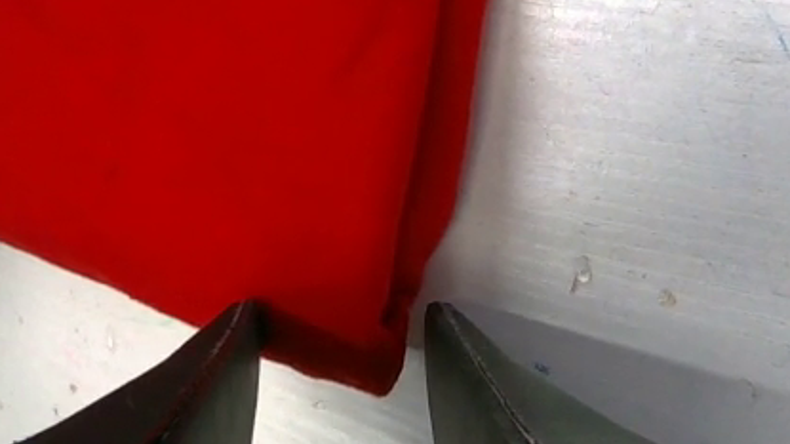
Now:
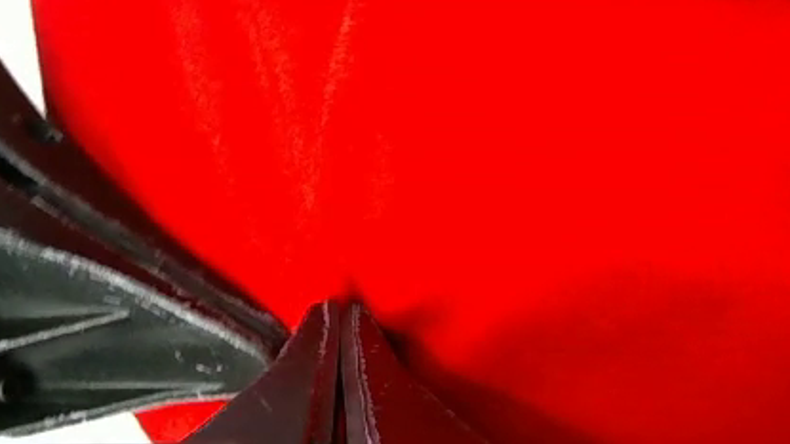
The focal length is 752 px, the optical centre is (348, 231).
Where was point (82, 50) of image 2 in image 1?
out of view
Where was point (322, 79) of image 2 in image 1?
out of view
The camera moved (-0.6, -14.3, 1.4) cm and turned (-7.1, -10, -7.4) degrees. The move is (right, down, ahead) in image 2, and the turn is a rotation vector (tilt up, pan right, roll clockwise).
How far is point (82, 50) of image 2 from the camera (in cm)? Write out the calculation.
Same point in image 1: out of view, so can't triangulate
Depth: about 18.3 cm
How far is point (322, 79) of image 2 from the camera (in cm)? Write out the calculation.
Same point in image 1: out of view, so can't triangulate
Depth: about 14.7 cm
